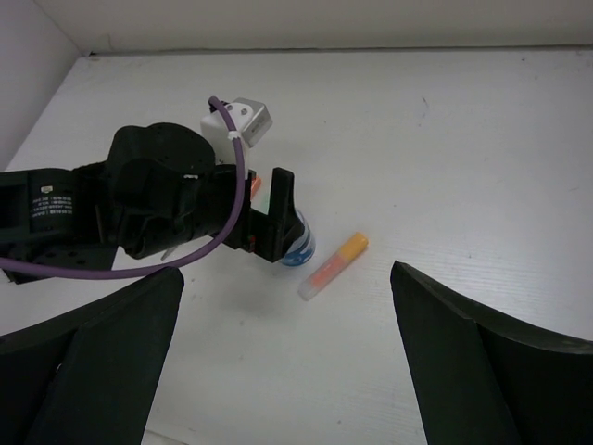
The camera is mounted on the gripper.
(1) Along the line the hand is pointing, how far ahead of the fingertips does the highlighter at (355,246) lie?
Solution: 22.3 centimetres
